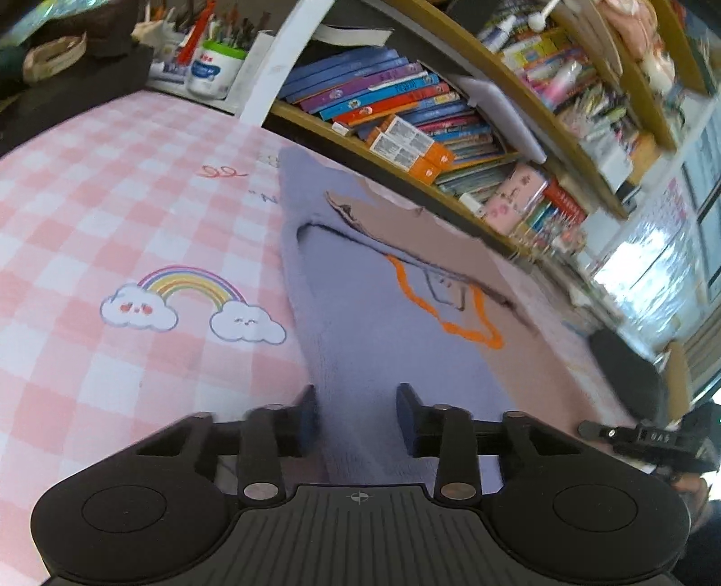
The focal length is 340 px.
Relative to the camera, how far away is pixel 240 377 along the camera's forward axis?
0.505ft

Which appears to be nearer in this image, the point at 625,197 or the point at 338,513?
the point at 338,513

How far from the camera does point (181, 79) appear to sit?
0.424m

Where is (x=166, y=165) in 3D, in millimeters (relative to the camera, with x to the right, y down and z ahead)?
(-176, -132, 246)

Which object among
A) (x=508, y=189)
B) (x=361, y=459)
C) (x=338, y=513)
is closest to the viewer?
(x=338, y=513)

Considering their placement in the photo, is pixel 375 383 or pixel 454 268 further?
pixel 454 268

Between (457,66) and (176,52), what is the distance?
0.560 meters

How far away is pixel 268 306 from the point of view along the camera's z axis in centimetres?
20.0

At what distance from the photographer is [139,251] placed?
0.549ft

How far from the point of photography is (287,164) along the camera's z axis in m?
0.364

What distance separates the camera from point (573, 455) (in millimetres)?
63

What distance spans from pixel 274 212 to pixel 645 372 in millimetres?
779

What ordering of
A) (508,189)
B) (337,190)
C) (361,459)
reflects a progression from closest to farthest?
(361,459) < (337,190) < (508,189)

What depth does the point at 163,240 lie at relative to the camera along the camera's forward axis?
0.186 meters

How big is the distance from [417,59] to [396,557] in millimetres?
739

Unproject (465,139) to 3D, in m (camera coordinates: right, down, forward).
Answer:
(0.213, -0.352, 0.602)

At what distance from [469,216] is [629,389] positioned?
0.511 metres

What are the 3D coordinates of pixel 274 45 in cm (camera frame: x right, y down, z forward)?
(-13.0, -39.9, 37.7)

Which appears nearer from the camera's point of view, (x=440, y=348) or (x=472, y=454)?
(x=472, y=454)

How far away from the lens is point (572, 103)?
55.9 cm

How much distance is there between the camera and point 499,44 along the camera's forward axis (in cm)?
43.7

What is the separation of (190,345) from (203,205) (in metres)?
0.138

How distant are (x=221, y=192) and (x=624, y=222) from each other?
1.001 metres
